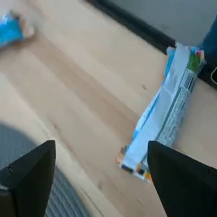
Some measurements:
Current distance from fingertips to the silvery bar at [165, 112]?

About 7.8 cm

